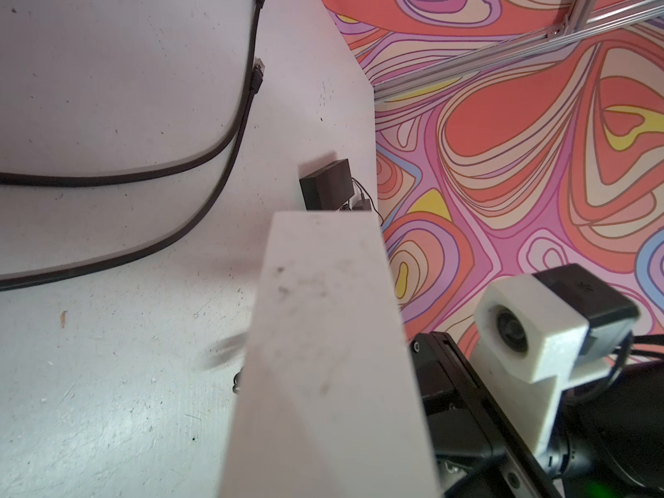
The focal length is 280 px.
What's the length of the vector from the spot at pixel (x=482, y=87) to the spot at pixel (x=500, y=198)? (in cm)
Around 27.6 centimetres
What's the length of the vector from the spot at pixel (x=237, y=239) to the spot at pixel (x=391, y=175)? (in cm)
Around 61.8 centimetres
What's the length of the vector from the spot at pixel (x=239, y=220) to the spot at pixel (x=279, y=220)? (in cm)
Around 25.4 centimetres
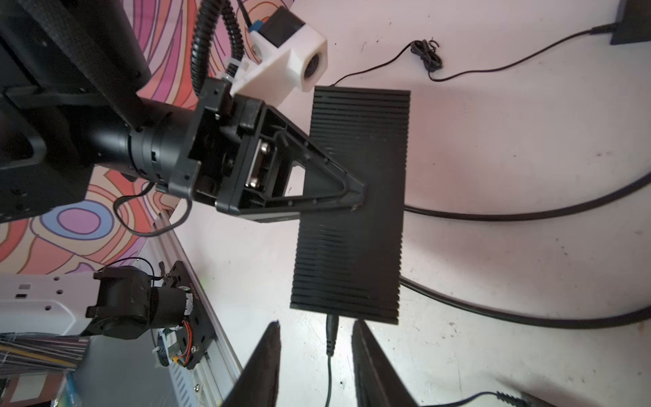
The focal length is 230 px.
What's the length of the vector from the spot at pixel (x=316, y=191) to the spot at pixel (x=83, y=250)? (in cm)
Around 69.8 centimetres
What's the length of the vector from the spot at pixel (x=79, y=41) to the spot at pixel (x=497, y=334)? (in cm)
Around 33.2 centimetres
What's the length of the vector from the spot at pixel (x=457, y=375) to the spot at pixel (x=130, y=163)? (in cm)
Around 30.7 centimetres
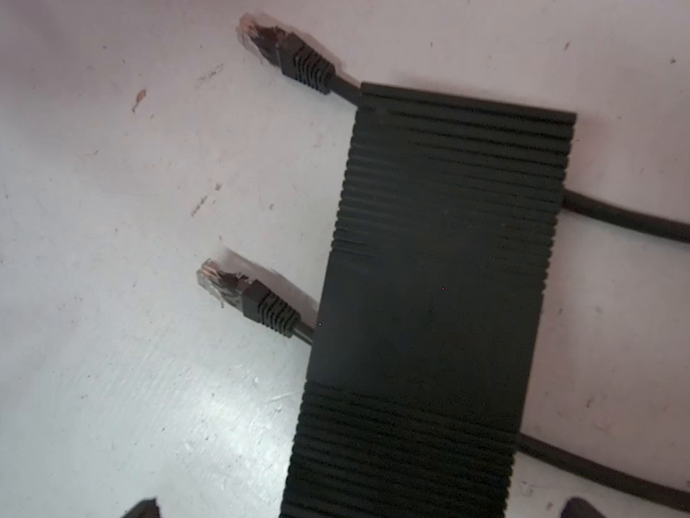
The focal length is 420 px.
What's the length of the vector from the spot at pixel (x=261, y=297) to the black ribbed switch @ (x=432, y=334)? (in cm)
Around 6.6 centimetres
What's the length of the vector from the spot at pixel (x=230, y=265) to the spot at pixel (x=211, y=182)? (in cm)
Around 3.5 centimetres
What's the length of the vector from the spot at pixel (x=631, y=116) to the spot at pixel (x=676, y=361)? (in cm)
Around 8.2 centimetres
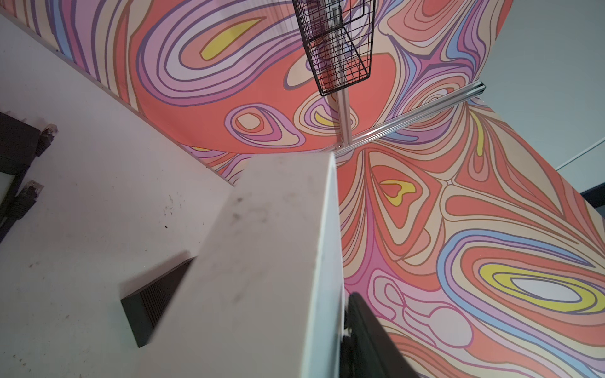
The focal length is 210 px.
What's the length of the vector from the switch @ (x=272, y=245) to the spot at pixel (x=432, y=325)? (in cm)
Around 67.9 centimetres
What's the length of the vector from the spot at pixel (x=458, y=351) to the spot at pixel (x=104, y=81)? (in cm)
Around 95.4 centimetres
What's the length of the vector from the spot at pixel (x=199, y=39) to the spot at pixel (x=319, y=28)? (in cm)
Around 23.8 centimetres
